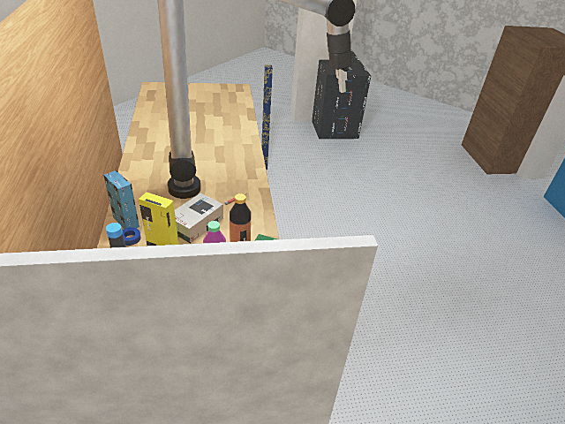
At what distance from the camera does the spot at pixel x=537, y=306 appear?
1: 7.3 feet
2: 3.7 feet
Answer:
1
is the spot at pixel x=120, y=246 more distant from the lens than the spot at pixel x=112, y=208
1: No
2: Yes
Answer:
1
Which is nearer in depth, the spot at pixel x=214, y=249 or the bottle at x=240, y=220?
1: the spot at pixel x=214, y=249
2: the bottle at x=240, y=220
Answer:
1
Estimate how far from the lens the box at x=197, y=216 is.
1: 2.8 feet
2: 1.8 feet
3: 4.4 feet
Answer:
3
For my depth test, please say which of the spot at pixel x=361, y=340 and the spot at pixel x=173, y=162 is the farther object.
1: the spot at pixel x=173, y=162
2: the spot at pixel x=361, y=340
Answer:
2
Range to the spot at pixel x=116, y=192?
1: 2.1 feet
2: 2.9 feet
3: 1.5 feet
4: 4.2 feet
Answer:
4
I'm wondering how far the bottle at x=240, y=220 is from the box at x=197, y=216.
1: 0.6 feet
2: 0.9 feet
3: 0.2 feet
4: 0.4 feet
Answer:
1
